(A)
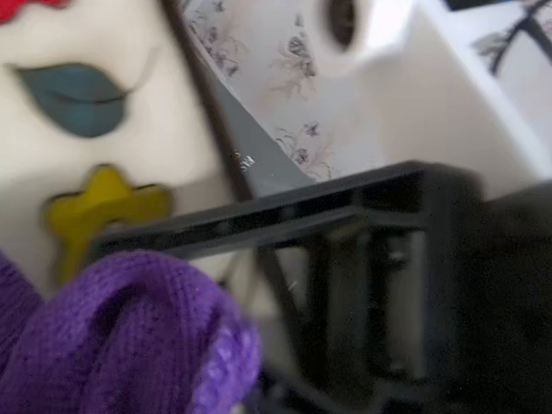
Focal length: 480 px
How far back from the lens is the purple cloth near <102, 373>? approximately 7.7 cm
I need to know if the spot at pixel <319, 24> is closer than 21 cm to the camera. yes
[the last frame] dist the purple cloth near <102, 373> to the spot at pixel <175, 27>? approximately 10.0 cm
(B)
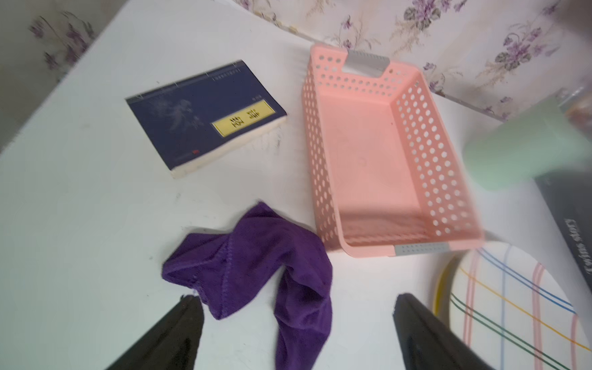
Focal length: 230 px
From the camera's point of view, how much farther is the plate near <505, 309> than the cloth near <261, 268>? approximately 5.8 cm
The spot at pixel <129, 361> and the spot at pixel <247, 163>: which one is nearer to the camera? the spot at pixel <129, 361>
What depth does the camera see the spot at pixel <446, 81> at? approximately 54.1 cm
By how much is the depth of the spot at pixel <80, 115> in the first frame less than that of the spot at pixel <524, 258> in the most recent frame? 23.7 cm
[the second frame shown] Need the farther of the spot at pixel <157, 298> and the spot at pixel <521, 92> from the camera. the spot at pixel <521, 92>
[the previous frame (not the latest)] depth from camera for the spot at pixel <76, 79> approximately 11.9 cm
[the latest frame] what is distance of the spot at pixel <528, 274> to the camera approximately 34.7 cm
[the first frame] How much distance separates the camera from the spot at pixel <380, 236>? approximately 11.0 cm
